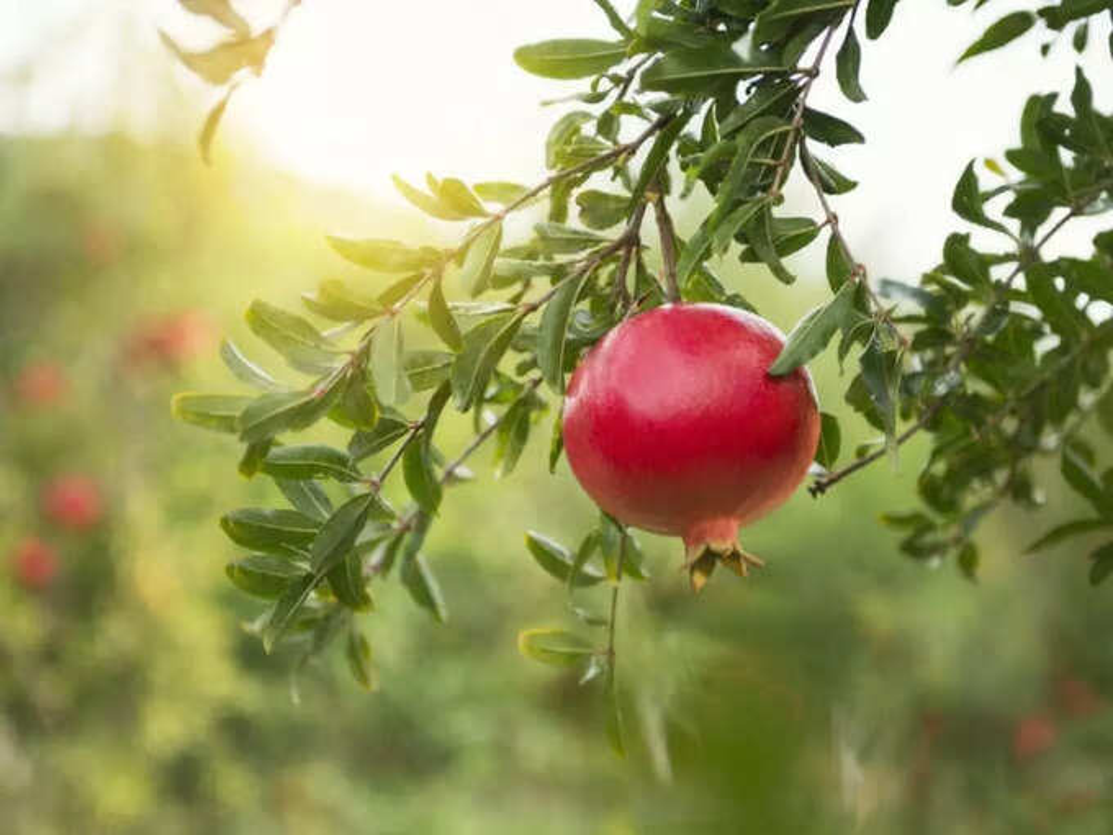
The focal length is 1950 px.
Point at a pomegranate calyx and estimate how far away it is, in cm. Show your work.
Location: (716, 555)
Endpoints: (684, 564), (760, 557)
Size in pixels = sqrt((760 - 684)**2 + (564 - 557)**2) = 76 px
Real size ~ 2.8 cm
Depth = focal length * real size / size in pixels = 1950 * 2.8 / 76 = 71.8 cm
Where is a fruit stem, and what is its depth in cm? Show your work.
Location: (666, 243)
Endpoints: (658, 179), (675, 302)
Size in pixels = sqrt((675 - 658)**2 + (302 - 179)**2) = 124 px
Real size ~ 4.6 cm
Depth = focal length * real size / size in pixels = 1950 * 4.6 / 124 = 72.3 cm
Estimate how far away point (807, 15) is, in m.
0.695
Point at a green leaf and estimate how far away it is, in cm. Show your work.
Location: (704, 69)
Endpoints: (642, 77), (779, 61)
Size in pixels = sqrt((779 - 642)**2 + (77 - 61)**2) = 138 px
Real size ~ 4.8 cm
Depth = focal length * real size / size in pixels = 1950 * 4.8 / 138 = 67.8 cm
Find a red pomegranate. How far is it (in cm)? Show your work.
Location: (691, 426)
Endpoints: (632, 318), (760, 564)
Size in pixels = sqrt((760 - 632)**2 + (564 - 318)**2) = 277 px
Real size ~ 9.7 cm
Depth = focal length * real size / size in pixels = 1950 * 9.7 / 277 = 68.3 cm
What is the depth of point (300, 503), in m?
0.763
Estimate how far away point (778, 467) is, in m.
0.692
